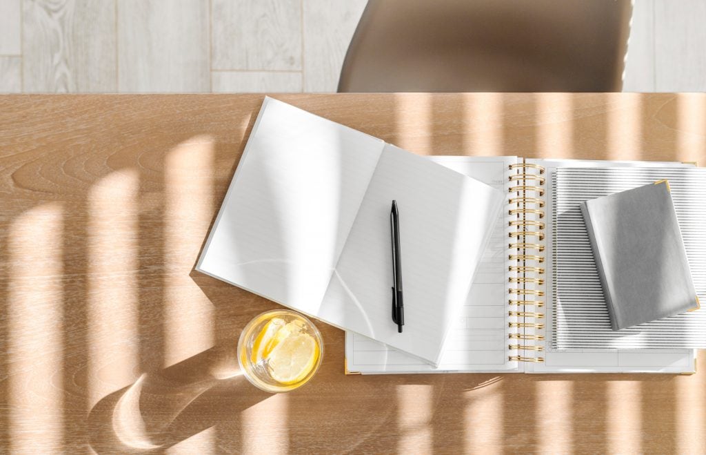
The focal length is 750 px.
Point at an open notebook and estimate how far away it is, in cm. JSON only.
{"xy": [532, 286], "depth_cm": 85.0}
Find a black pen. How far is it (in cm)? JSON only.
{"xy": [397, 270], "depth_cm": 81.2}
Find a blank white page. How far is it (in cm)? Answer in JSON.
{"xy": [424, 250], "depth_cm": 82.8}
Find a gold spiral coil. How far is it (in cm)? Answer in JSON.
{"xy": [526, 254], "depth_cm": 85.0}
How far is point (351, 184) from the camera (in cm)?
82.9
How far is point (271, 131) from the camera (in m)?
0.828
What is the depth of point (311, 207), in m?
0.824
